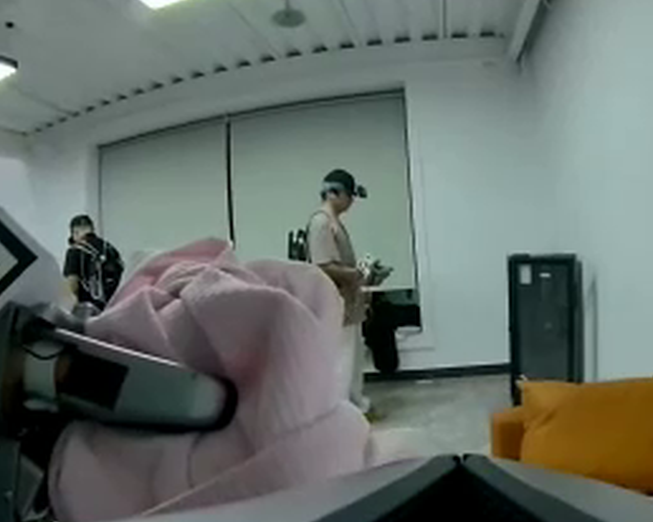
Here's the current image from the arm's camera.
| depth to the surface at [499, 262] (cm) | 266.3 |
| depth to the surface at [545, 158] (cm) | 231.6 |
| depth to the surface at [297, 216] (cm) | 337.5 |
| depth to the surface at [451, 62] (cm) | 271.9 |
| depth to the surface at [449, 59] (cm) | 271.7 |
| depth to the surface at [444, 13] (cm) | 238.2 |
